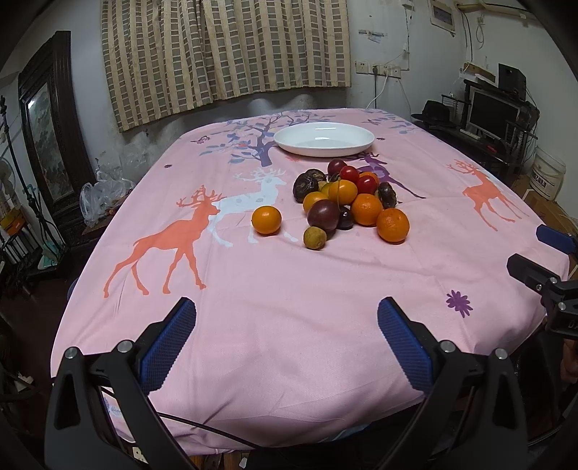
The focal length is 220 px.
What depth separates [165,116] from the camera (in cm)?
102.6

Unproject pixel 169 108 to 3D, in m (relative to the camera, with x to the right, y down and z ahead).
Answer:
(-0.665, -0.739, 0.986)

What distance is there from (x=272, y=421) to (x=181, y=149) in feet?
2.393

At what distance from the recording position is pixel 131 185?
3.305 ft

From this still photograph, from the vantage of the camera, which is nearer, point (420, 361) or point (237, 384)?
point (420, 361)

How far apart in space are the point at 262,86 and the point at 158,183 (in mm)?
937

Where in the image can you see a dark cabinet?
(47, 145)

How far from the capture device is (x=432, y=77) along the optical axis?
40.03 inches

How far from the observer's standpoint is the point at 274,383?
145mm

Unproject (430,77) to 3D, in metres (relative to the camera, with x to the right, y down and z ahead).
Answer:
(1.036, -1.153, 1.022)

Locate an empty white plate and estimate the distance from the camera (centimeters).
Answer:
(323,138), 56.4 centimeters

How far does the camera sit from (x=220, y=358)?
0.549ft

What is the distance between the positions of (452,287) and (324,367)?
6.27 inches

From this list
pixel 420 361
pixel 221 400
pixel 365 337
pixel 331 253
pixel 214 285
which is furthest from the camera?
pixel 331 253

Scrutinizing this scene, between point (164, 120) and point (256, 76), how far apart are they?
615mm

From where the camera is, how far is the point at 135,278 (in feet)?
0.826

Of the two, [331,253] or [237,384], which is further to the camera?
[331,253]

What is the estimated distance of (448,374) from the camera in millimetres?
47

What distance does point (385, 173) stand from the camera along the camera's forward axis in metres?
0.392
